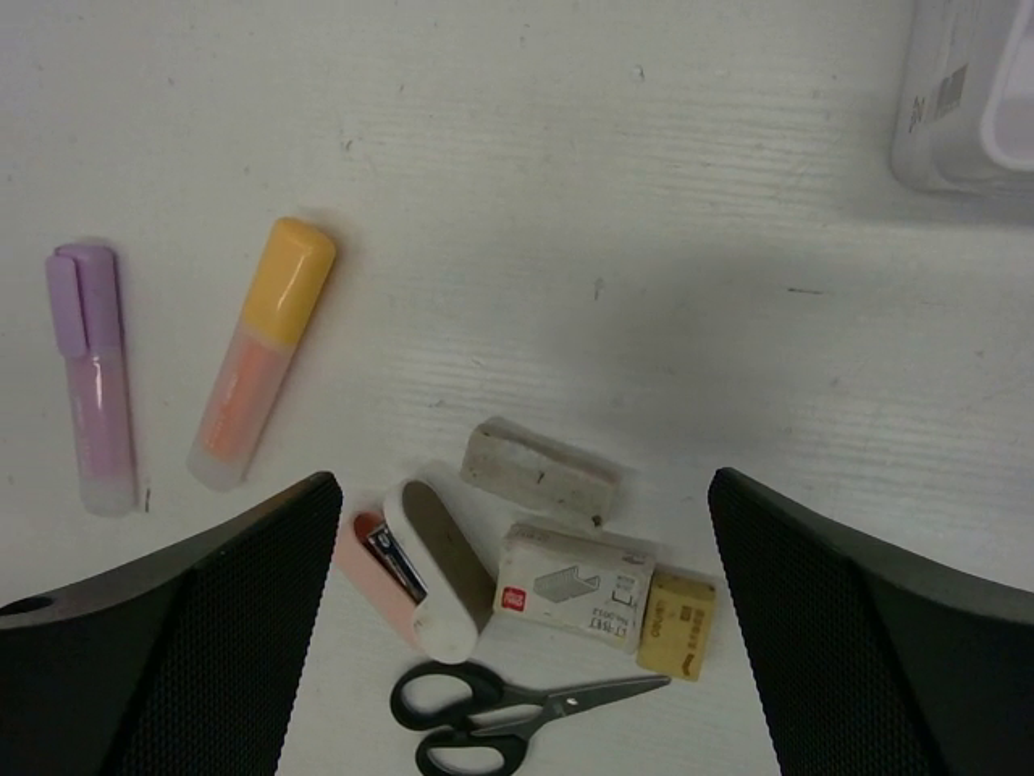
- A tight bounding box around the pink-and-white stapler must grow to also include the tan eraser located at (677, 619). Which side edge has to be pushed outward, the right or left one?
- Right
- Suppose the tan eraser located at (677, 619) and the pink-and-white stapler swapped positions. From the camera's view, which side of the pink-and-white stapler would the tan eraser located at (677, 619) sit on, right or left?
- Left
